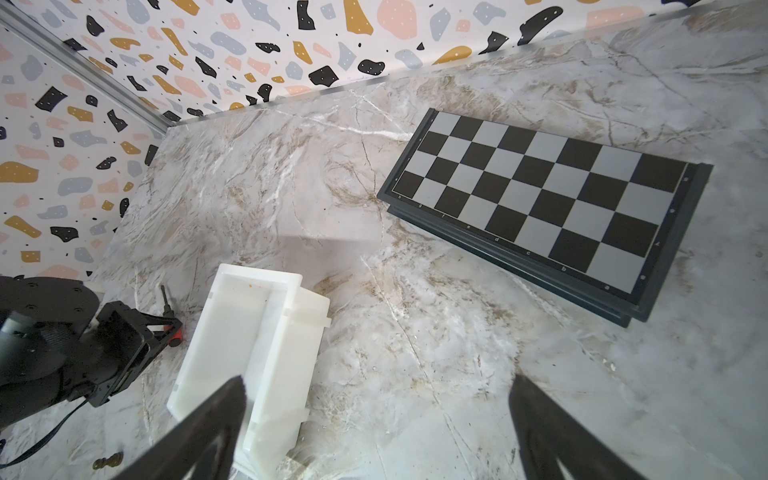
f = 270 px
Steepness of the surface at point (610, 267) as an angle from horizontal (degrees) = 1
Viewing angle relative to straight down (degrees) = 31
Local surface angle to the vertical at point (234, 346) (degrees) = 1
